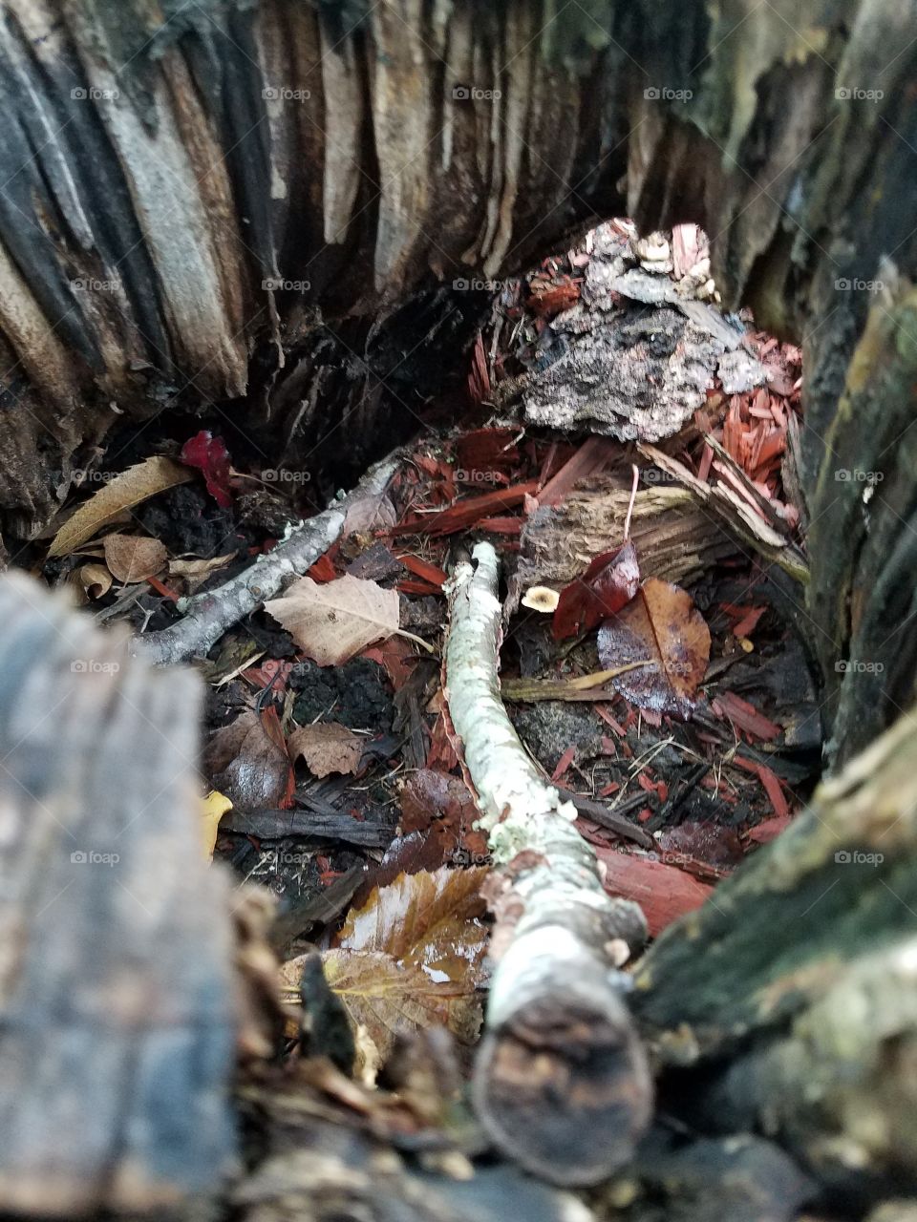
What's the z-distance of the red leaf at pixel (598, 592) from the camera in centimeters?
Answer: 43.7 centimetres
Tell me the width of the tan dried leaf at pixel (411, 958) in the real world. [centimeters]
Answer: 5.3 centimetres
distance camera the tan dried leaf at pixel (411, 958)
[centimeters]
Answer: 35.7 centimetres
